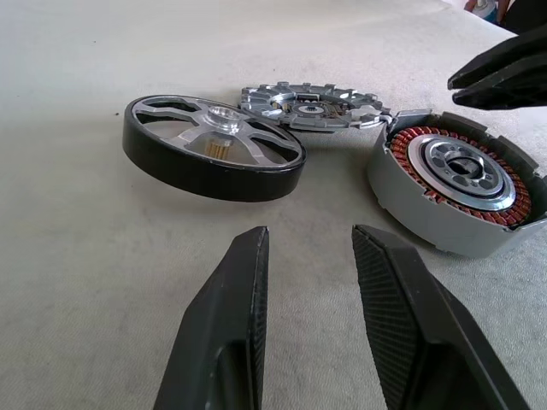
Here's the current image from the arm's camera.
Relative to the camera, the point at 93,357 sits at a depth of 10.7 cm.
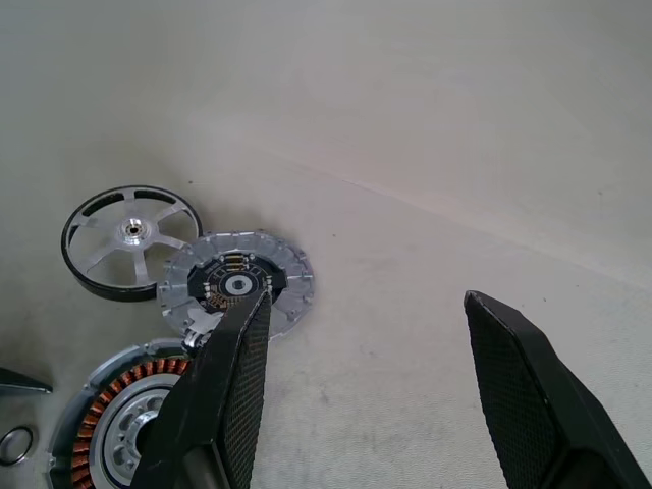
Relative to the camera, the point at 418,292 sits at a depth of 24.6 cm.
